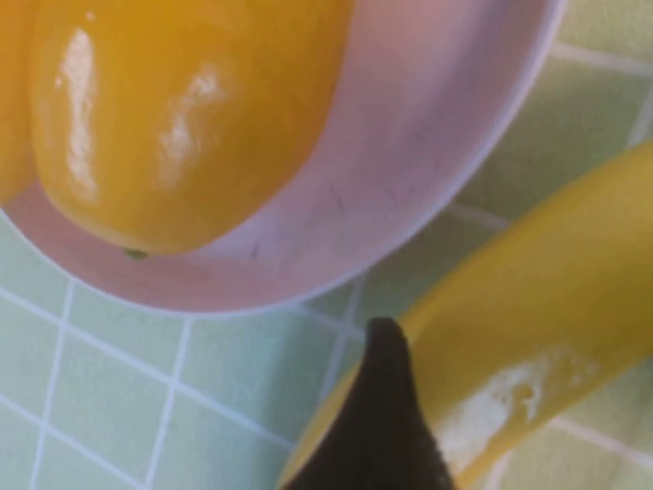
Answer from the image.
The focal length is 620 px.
Input: Point (181, 388) or point (272, 266), farther from camera?
Output: point (181, 388)
Input: Less than 0.1 meters between the lens and the pink plate at (409, 193)?
Output: no
Input: Determine whether point (554, 155) or the banana at (531, 346) is closer to the camera.
Output: banana at (531, 346)
